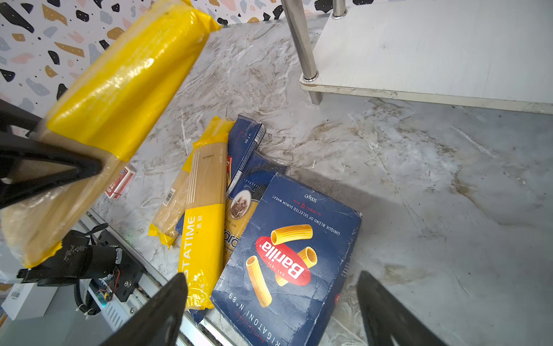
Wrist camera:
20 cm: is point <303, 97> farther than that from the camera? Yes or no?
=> yes
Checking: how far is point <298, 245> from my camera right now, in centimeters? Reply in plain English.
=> Seen from the camera, point <298, 245> lies at a depth of 25.8 cm.
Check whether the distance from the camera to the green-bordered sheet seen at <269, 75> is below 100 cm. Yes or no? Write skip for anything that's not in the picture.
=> skip
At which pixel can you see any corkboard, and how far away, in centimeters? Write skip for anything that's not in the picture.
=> skip
